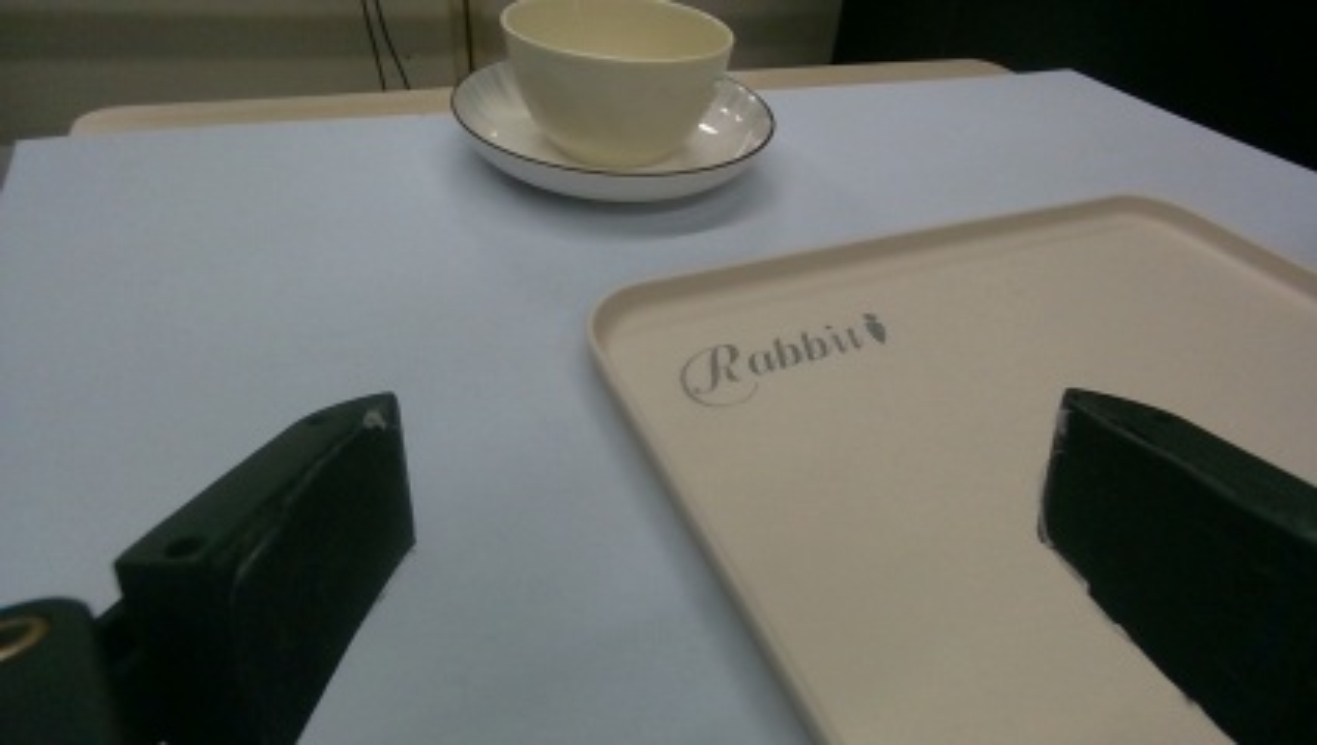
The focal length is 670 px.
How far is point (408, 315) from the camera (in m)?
0.269
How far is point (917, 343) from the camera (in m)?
0.285
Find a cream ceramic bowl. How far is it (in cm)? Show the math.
Position in the image: (591, 94)
Endpoints: (520, 83), (715, 83)
Apparent size = 715 - 520 = 195 px
Physical size: about 9.8 cm
Distance from the camera = focal length * physical size / apparent size = 670 * 9.8 / 195 = 33.7 cm
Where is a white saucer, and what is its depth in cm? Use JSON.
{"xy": [734, 131], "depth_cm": 40.0}
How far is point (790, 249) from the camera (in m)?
0.338
